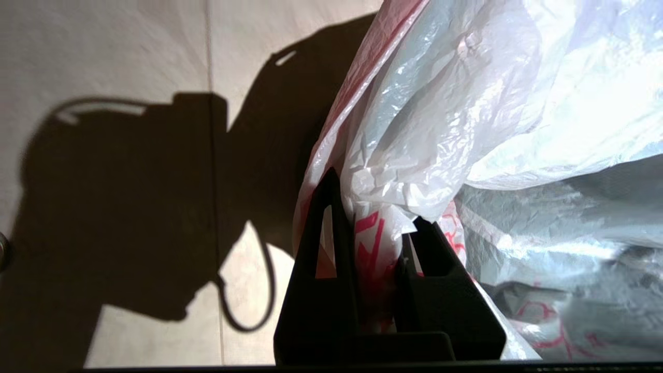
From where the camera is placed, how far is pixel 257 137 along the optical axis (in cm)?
37.5

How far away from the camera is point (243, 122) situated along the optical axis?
370 mm

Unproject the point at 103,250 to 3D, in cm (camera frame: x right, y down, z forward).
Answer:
(-24.2, 6.3, 35.9)

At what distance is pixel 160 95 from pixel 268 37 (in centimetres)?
12.7

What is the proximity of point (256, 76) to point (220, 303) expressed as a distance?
25.7cm

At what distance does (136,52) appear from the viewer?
336 millimetres

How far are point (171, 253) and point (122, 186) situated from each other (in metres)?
0.09

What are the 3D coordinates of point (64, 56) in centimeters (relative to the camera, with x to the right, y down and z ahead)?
(-25.7, -12.9, 32.6)

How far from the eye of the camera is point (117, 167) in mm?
351

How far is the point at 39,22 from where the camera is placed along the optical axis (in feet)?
1.04

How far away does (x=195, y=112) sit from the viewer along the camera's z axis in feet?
1.18

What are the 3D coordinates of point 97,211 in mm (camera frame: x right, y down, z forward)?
(-244, 21, 353)

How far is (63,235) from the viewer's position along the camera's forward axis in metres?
0.35

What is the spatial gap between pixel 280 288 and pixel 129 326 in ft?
0.55

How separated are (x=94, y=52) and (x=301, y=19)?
0.21 m

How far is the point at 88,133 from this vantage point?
13.43 inches

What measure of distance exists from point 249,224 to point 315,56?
0.660 feet

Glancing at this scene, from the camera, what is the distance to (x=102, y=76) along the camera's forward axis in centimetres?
33.4
